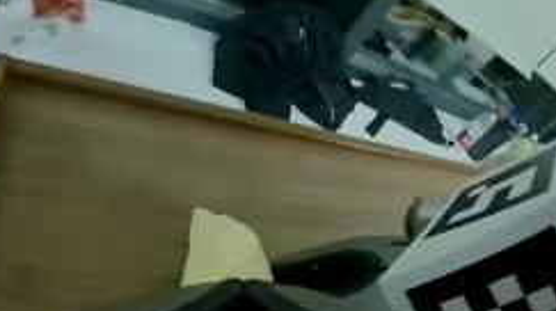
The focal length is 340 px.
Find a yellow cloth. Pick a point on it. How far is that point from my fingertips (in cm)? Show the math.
Where the fingertips would meet: at (258, 277), depth: about 11.0 cm
Yellow cloth: at (223, 252), depth: about 21.0 cm
Forward = object depth - fingertip depth = 21.0 - 11.0 = 10.0 cm
Right of the fingertips: about -1.5 cm
Down from the fingertips: about 3.2 cm
Total distance = sqrt(forward^2 + right^2 + down^2) = sqrt(10.0^2 + (-1.5)^2 + 3.2^2) = 10.6 cm
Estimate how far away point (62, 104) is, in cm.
23.6
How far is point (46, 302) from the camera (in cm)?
16.2
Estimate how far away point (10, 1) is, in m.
0.65
